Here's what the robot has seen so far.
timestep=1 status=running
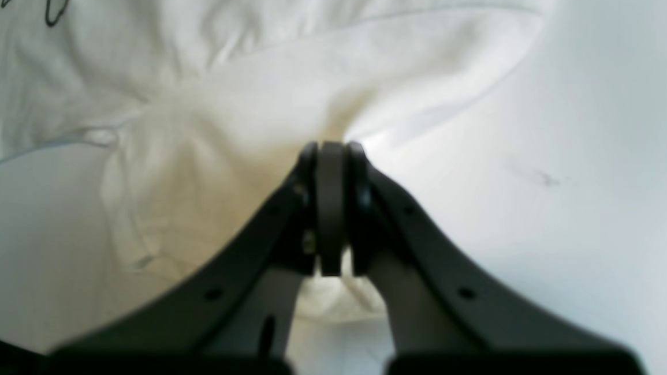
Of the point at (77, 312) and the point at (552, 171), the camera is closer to the point at (552, 171).
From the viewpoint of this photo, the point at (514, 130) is 111 mm away.
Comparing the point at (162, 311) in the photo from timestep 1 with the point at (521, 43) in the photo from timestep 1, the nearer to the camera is the point at (162, 311) in the photo from timestep 1.
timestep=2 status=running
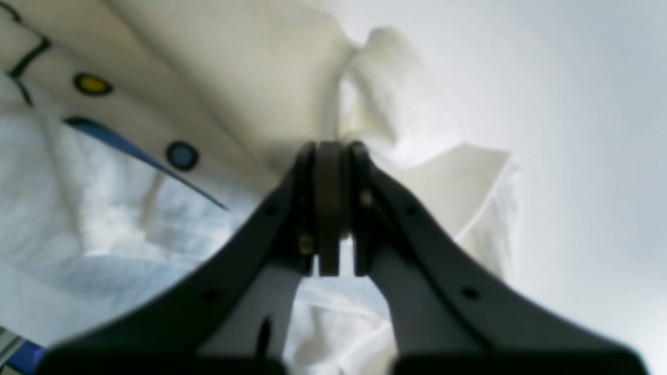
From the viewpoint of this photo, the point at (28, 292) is 158 mm away.
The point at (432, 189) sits 159 mm from the camera.
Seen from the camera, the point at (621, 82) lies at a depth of 173 mm.
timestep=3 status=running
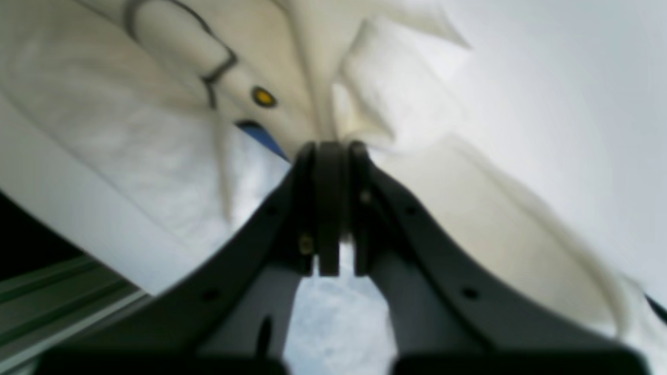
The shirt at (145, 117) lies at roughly 184 mm from the camera.
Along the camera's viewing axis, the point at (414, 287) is 68 mm out.
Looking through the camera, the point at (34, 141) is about 197 mm away.
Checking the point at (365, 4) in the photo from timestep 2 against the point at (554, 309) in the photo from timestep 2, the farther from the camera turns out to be the point at (554, 309) in the photo from timestep 2.
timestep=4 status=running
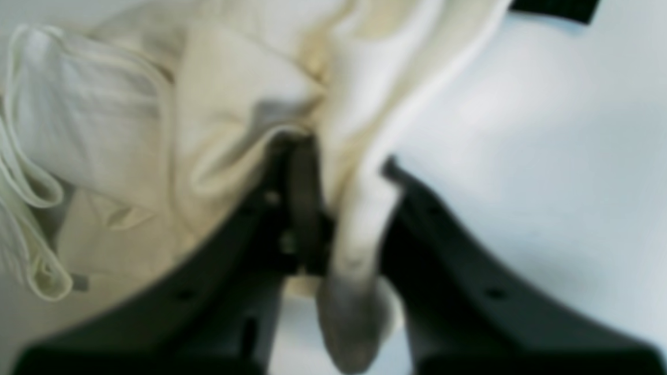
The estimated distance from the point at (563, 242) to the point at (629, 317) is 26 mm.
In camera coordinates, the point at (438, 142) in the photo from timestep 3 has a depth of 149 mm.
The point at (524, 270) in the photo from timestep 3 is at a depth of 150 mm.
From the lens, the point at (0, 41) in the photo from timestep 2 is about 125 mm away.
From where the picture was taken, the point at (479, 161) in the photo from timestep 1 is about 115 mm away.
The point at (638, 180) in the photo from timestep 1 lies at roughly 98 mm from the camera.
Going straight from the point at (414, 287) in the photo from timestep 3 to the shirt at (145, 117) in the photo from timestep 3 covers 182 mm.
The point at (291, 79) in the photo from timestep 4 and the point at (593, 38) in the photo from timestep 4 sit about 93 mm from each other.
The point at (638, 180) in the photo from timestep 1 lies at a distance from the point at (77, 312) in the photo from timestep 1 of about 264 mm.
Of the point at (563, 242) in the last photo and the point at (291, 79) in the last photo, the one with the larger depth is the point at (291, 79) in the last photo.
